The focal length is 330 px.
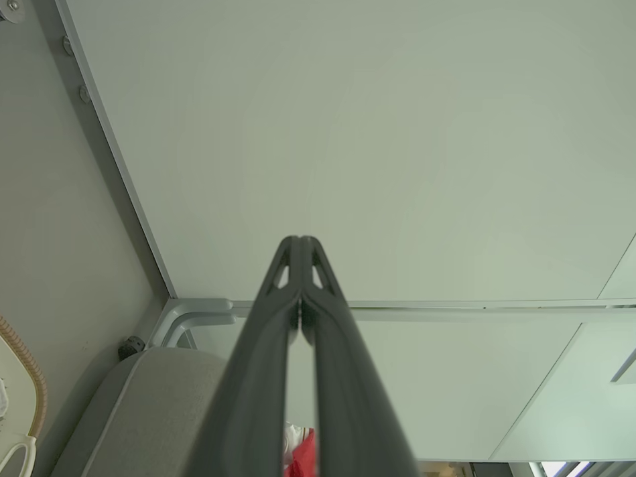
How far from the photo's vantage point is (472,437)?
1.341 meters

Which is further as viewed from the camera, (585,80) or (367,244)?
(367,244)

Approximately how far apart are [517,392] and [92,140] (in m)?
1.471

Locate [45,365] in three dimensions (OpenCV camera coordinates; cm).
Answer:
(-50.6, 23.8, 55.4)

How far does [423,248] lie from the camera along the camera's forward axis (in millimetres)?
807

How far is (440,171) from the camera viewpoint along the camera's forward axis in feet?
2.243

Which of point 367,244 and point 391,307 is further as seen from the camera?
point 391,307

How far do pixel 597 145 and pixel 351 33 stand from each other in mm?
517

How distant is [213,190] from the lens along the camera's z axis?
714 mm

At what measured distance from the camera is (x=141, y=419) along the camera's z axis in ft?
1.921

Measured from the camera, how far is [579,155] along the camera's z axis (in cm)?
65.4

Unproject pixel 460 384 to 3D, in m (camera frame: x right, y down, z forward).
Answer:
(0.469, 0.482, 1.122)

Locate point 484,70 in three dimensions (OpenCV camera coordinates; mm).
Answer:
(286, -290, 566)

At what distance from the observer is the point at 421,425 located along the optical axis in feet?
4.242

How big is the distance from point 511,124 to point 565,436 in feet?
4.515

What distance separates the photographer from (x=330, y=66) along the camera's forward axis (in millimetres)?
568

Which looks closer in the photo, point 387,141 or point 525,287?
point 387,141

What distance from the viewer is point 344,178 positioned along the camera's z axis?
0.698m

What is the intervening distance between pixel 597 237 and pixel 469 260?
0.918 feet

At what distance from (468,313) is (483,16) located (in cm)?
70.9

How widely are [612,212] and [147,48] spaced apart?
1001mm

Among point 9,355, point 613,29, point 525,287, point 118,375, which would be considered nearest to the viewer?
point 9,355

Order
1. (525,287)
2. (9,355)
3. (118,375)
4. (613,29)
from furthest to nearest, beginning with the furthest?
(525,287), (118,375), (613,29), (9,355)
